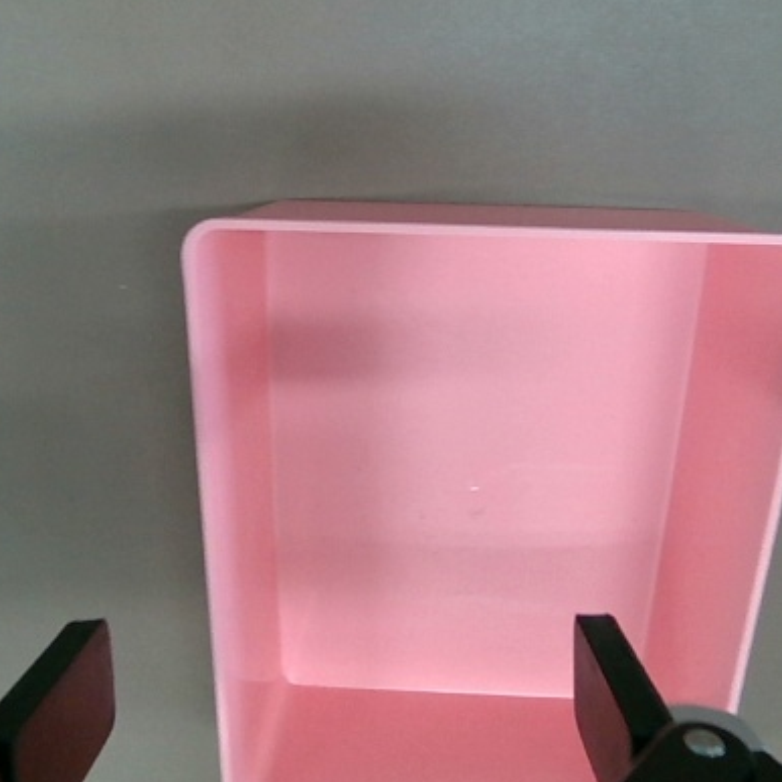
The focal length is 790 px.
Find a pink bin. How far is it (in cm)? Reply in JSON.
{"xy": [485, 423], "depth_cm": 41.8}
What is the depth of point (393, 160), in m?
0.372
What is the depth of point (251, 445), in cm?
39.2
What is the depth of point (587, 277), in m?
0.388
